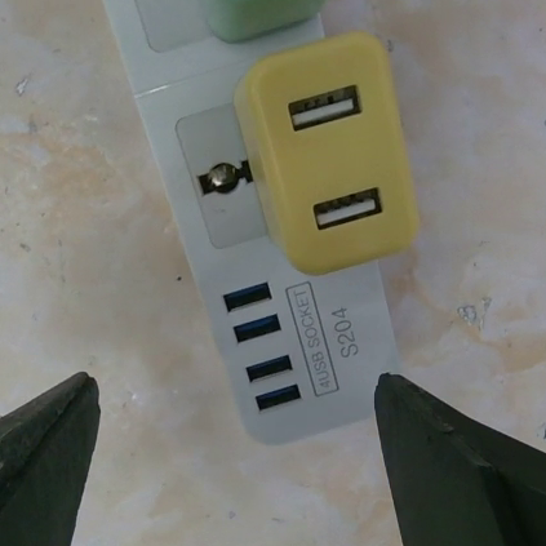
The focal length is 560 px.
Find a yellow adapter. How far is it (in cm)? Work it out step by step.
Pixel: (318, 115)
Opposite edges: (302, 46), (357, 264)
Apparent size = √((357 − 302)² + (264 − 46)²) = 225 px
Real size ≈ 3.9 cm
Depth = focal length × real size ÷ apparent size = 560 × 3.9 ÷ 225 = 9.7 cm
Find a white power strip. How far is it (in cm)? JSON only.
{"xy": [310, 319], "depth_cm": 15.5}
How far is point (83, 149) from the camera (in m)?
0.165
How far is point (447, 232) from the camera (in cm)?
18.1
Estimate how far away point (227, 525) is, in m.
0.206
